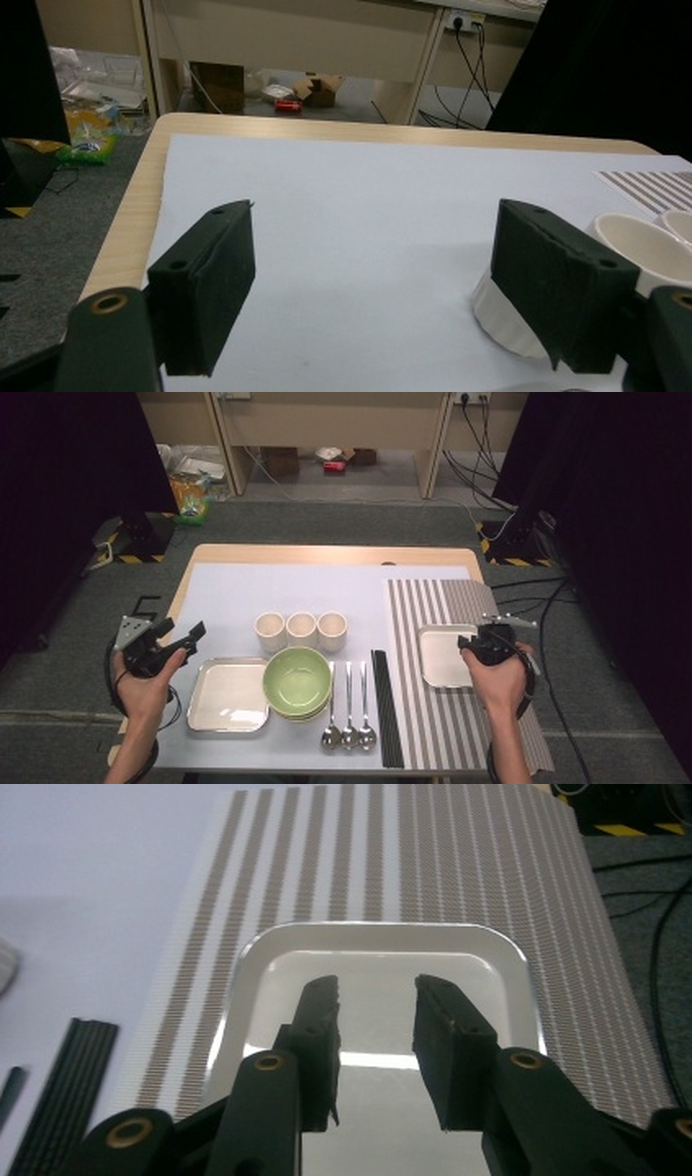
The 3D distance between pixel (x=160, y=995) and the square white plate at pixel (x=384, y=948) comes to 13.6 centimeters.
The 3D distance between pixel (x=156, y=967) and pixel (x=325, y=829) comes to 15.3 centimeters.
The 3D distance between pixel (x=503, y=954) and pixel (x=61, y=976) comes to 27.0 centimeters.
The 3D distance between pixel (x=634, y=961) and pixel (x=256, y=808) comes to 101.4 centimeters.
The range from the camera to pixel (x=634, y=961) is 89.5 centimeters.
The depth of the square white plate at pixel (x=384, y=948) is 20.8 centimeters.
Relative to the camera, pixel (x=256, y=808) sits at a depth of 28.2 centimeters.
